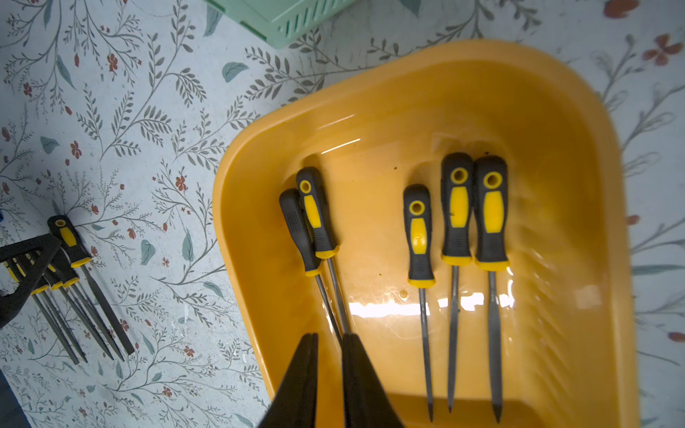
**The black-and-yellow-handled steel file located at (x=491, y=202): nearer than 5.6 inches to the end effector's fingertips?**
yes

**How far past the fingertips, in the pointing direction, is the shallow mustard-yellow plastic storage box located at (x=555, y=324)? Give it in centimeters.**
Approx. 2.3 centimeters.

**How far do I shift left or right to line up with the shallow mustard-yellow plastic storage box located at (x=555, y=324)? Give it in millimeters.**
That's 113 millimeters to the right.

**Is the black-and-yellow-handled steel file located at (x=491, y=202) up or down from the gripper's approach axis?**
The gripper should go up.

